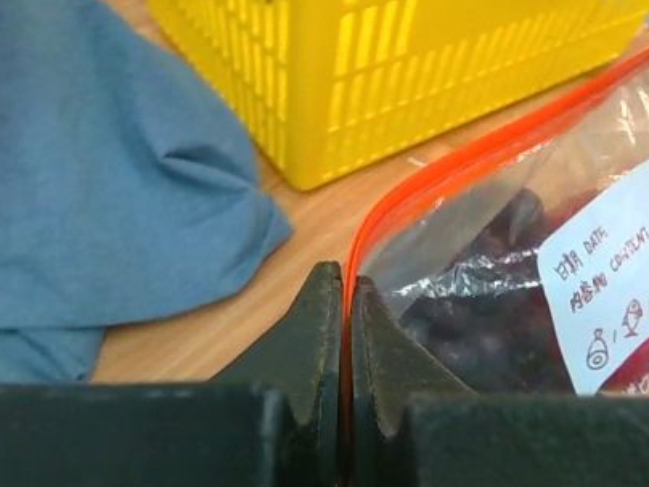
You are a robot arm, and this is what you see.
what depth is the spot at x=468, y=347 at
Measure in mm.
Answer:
177 millimeters
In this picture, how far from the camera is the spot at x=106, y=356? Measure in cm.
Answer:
36.3 centimeters
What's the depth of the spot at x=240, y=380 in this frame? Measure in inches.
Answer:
3.3 inches
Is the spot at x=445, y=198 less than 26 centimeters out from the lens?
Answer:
Yep
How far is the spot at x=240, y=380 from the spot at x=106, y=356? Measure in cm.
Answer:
30.5 centimeters
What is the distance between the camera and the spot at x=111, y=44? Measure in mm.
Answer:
395 millimeters
